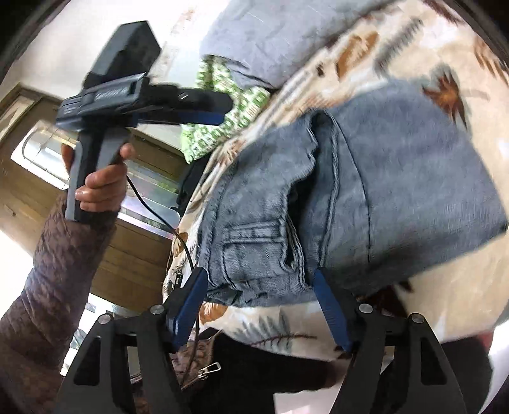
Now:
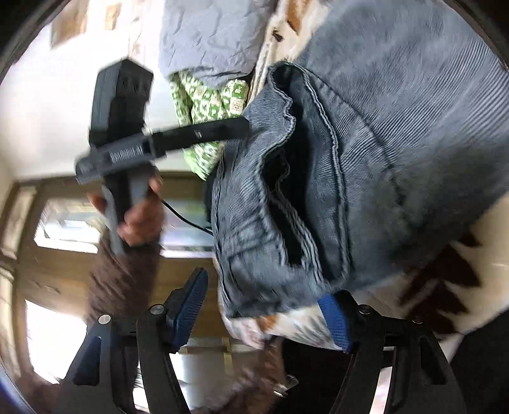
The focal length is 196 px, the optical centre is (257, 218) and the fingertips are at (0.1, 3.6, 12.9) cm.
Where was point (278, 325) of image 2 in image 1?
[222, 318]
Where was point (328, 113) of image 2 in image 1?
[339, 167]
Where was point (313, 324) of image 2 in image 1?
[261, 323]
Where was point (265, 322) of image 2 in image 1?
[209, 313]
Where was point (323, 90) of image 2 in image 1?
[342, 147]
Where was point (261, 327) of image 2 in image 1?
[202, 317]
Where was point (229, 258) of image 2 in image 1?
[224, 245]
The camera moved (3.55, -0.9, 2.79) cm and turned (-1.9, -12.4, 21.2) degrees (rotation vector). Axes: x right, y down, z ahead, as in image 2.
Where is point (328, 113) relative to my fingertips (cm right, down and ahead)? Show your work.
Match in image 1: (339, 167)
Lens distortion: too large to triangulate
Estimated depth ≈ 11.0 cm
Right of the camera ≈ 4.7 cm
Down from the camera ≈ -6.9 cm
From the fingertips = (right, down, depth) − fingertips = (4.7, -6.9, 11.0) − (0.1, 3.6, 12.9) = (4.6, -10.5, -1.9) cm
Is that point where the fingertips would close? no
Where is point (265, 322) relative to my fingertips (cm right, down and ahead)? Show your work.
Match in image 1: (209, 313)
Lens distortion: too large to triangulate
Estimated depth ≈ 30.3 cm
Right of the camera ≈ 1.3 cm
Down from the camera ≈ 18.0 cm
From the fingertips = (right, down, depth) − fingertips = (1.3, 18.0, 30.3) − (0.1, 3.6, 12.9) = (1.2, 14.4, 17.4) cm
Is that point where the fingertips would close? no
